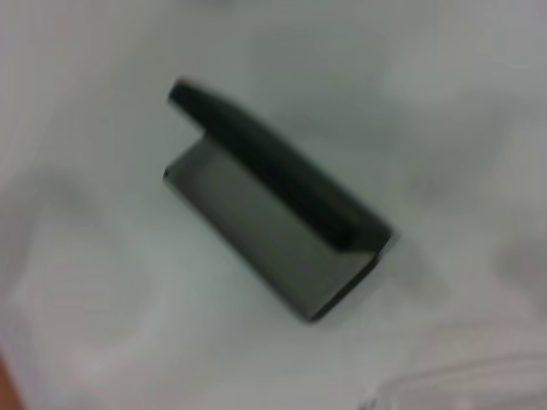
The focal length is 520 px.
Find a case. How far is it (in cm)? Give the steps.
Position in the image: (274, 213)
Edges: (223, 237), (295, 150)
Span in pixels = sqrt((295 - 223)^2 + (237 - 150)^2) = 113 px
Actual span ≈ 8.6 cm
Depth = focal length * actual span / span in pixels = 520 * 8.6 / 113 = 39.6 cm
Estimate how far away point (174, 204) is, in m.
0.398
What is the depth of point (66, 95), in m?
0.470
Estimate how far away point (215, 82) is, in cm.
43.7
